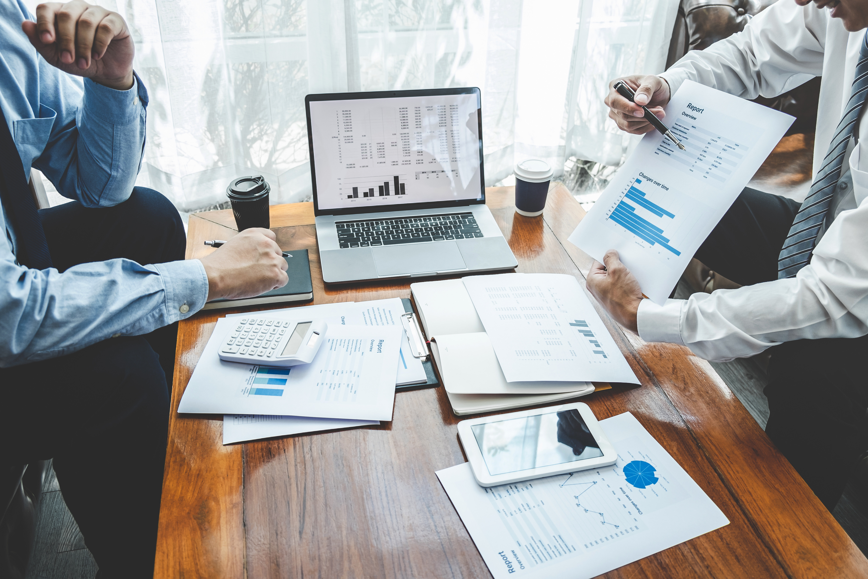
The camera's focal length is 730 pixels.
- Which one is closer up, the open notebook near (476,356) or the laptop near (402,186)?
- The open notebook, it seems.
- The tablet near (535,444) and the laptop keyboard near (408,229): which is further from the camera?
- The laptop keyboard is the more distant one.
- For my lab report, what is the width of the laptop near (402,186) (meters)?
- roughly 0.353 m
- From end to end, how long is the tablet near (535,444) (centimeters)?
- Roughly 17.7 cm at its longest.
